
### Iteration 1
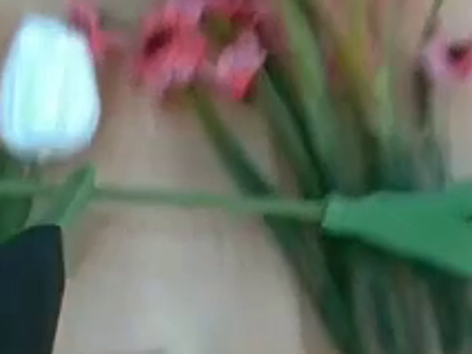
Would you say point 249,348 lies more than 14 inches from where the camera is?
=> Nope.
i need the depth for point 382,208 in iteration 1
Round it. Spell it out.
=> Nine inches.

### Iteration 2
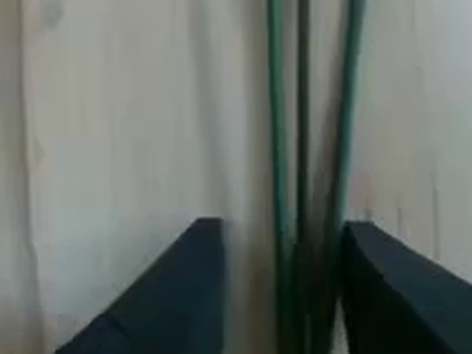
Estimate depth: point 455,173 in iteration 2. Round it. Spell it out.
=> Four inches.
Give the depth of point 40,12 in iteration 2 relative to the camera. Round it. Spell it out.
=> Four inches.
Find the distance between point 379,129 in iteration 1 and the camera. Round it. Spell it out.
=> Ten inches.
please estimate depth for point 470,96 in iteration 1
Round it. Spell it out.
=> Eleven inches.
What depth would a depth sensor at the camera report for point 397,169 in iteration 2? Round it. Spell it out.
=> Four inches.
